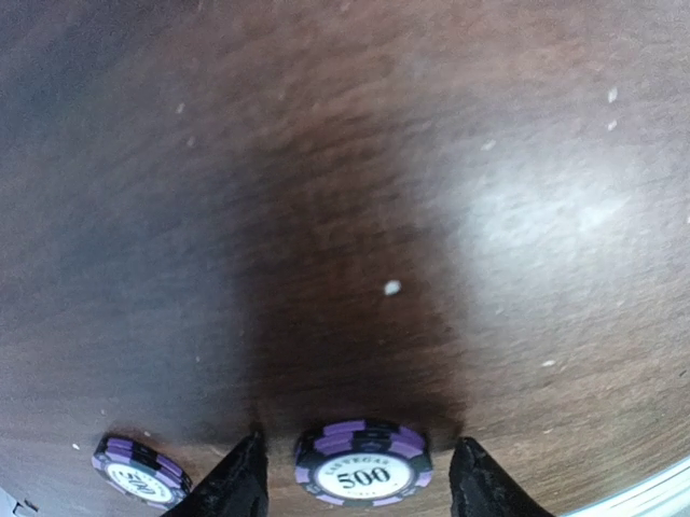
How far off is the spot at pixel (353,199) from whoever took this picture?
A) 53 cm
B) 6 cm
C) 13 cm
D) 26 cm
Answer: B) 6 cm
Depth to the spot at pixel (328,432), please.
A) 9 cm
B) 3 cm
C) 5 cm
Answer: A) 9 cm
depth of the spot at pixel (130,377)
A) 8 cm
B) 32 cm
C) 16 cm
D) 4 cm
Answer: A) 8 cm
what is distance of the spot at pixel (149,242) to the camera
A) 6 cm
B) 4 cm
Answer: A) 6 cm
What distance separates the spot at pixel (119,285) from the camera?
A) 7 cm
B) 10 cm
Answer: A) 7 cm
